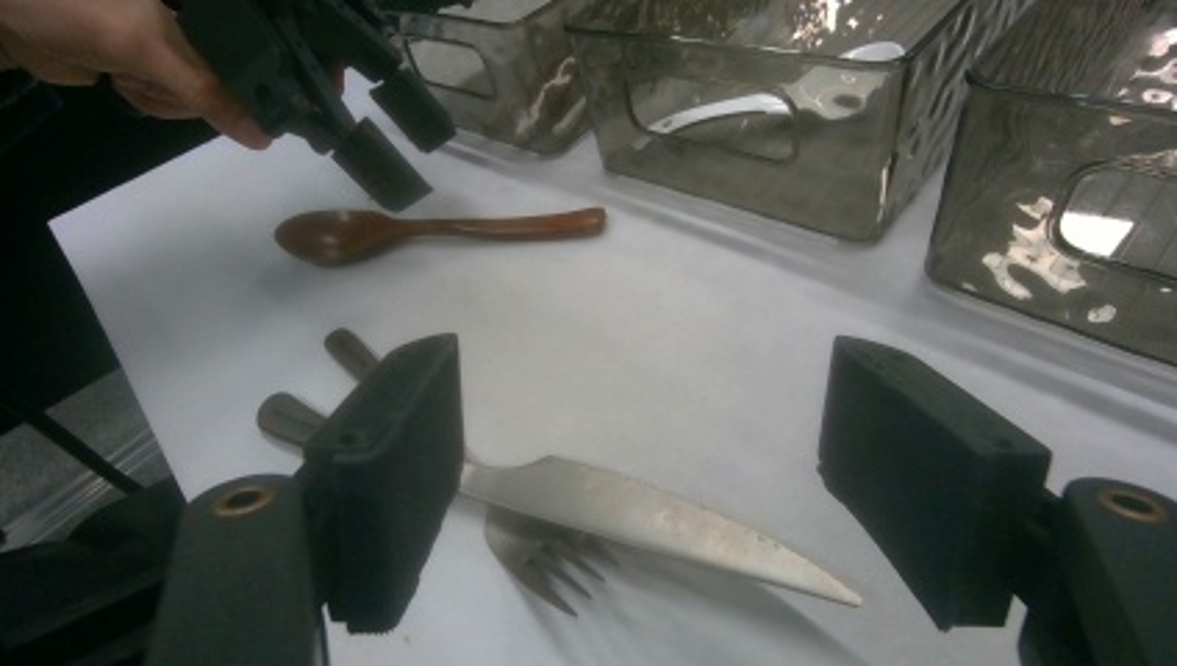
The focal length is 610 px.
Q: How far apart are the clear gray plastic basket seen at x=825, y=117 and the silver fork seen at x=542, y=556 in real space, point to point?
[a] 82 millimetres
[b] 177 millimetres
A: b
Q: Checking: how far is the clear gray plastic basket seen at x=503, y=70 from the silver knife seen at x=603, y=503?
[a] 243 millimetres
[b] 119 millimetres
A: a
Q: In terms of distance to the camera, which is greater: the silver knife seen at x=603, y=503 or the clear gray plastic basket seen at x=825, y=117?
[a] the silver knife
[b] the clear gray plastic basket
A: b
